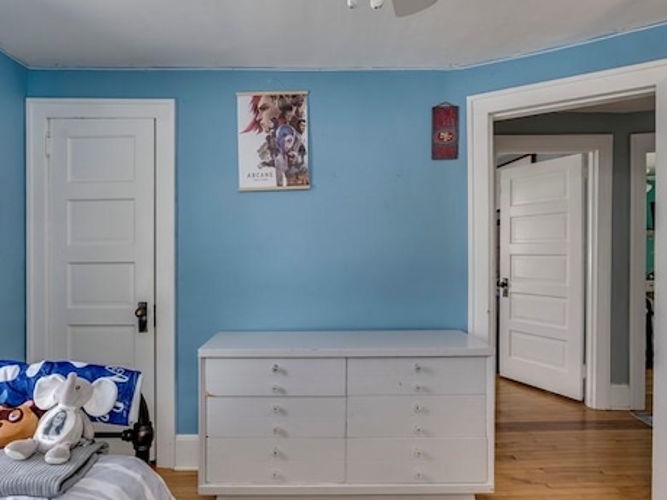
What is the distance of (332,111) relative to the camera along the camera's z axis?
8.43 feet

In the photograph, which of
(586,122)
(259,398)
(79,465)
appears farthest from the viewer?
(586,122)

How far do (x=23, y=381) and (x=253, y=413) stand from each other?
37.5 inches

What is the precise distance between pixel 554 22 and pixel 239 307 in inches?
84.0

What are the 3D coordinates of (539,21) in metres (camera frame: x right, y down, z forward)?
(0.95, -1.06, 2.11)

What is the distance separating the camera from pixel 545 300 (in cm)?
385

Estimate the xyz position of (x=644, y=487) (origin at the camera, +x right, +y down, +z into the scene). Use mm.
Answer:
(1627, 1249, 2357)

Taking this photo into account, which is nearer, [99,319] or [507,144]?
[99,319]

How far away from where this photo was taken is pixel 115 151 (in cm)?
249

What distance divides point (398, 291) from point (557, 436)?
5.09 feet

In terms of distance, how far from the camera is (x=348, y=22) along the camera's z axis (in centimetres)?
207

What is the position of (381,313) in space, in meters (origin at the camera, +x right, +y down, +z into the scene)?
(0.27, 0.37, 2.56)

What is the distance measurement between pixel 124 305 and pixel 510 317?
333cm

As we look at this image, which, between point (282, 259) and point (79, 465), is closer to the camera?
point (79, 465)

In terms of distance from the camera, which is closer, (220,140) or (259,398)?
(259,398)

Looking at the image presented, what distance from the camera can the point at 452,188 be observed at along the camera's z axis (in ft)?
8.48

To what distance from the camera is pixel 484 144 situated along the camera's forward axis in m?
2.54

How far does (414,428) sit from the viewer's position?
2.08m

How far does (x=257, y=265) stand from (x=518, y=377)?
286 centimetres

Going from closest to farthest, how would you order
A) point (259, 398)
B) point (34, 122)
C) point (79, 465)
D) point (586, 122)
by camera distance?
1. point (79, 465)
2. point (259, 398)
3. point (34, 122)
4. point (586, 122)

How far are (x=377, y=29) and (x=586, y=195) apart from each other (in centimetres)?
240

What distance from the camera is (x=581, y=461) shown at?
2.63 m

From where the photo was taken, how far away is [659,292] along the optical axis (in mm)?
2079
